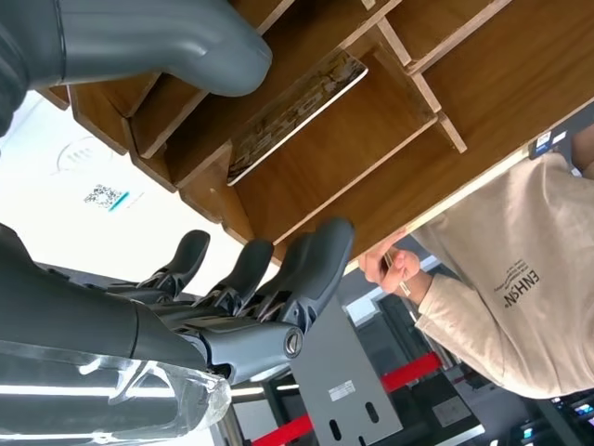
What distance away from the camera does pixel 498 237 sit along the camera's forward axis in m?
0.81

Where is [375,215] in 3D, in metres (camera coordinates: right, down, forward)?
(0.040, -0.004, 0.210)

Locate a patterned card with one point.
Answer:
(298,111)

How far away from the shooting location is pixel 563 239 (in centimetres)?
75.2

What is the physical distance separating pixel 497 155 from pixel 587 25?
0.06 metres

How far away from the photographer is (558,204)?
76.9cm

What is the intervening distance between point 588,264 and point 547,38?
0.68m

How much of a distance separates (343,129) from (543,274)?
0.71 metres

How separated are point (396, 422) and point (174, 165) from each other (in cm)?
96.7

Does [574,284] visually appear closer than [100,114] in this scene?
No

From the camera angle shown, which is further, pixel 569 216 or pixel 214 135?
pixel 569 216

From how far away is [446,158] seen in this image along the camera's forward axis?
0.648 ft

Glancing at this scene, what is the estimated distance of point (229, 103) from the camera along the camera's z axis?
167 millimetres

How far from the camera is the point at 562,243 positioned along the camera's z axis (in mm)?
751

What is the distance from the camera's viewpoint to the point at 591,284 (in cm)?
71.6

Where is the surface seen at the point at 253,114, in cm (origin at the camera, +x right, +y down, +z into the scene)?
(-1.7, -4.3, 15.8)

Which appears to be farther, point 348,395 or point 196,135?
point 348,395

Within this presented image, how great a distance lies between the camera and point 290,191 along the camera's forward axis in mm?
208
